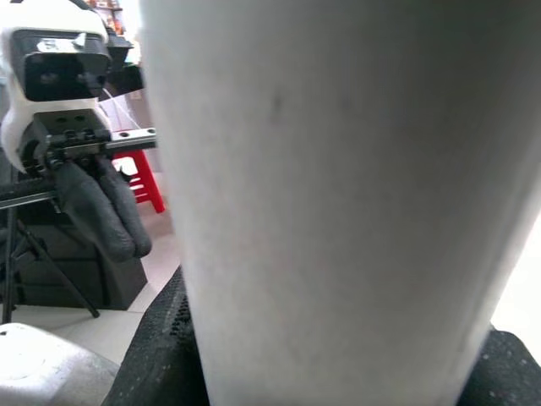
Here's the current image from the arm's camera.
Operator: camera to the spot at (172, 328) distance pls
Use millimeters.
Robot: I'd estimate 64 mm.
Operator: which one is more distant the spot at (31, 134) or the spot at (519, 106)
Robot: The spot at (31, 134), it's more distant.
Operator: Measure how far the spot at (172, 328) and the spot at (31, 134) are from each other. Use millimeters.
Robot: The distance is about 201 mm.
